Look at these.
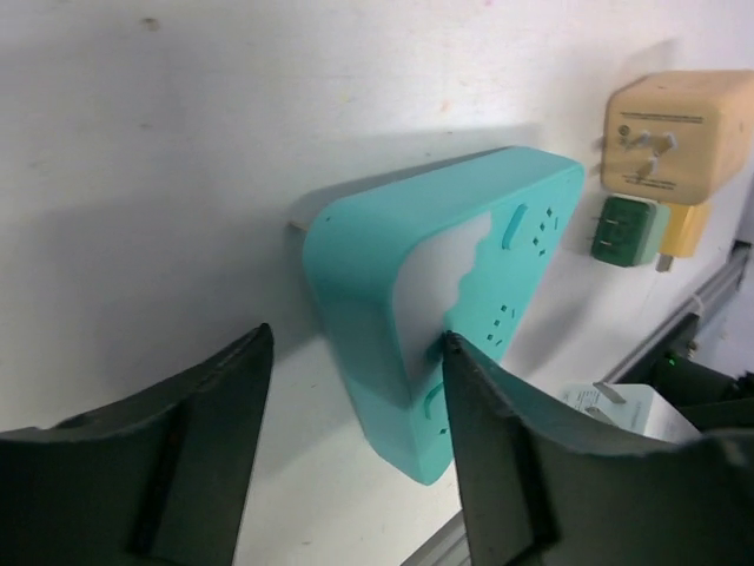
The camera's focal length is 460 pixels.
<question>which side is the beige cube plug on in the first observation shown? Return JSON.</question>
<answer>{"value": "right"}</answer>
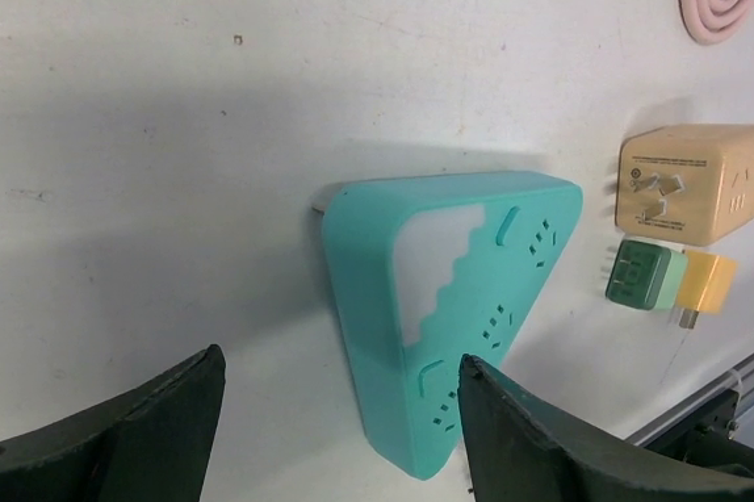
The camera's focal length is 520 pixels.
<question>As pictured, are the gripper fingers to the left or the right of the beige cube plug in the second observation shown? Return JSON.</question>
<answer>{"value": "left"}</answer>
